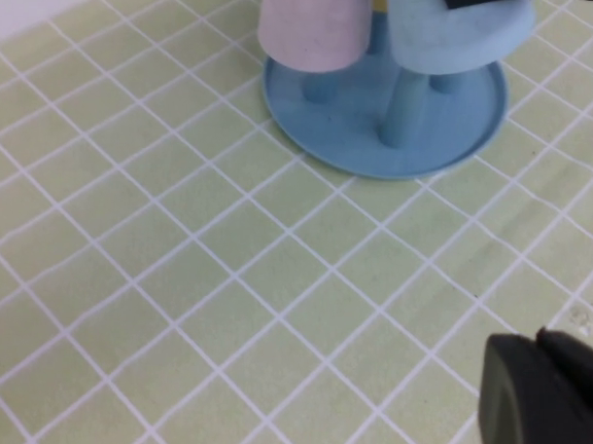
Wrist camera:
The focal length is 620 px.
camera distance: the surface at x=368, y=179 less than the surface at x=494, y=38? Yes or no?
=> no
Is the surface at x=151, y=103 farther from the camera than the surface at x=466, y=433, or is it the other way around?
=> the surface at x=151, y=103
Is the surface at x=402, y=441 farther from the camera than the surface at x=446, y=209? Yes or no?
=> no
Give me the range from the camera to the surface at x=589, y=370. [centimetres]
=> 9.7 cm
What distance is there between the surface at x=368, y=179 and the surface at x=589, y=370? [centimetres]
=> 35.4 cm
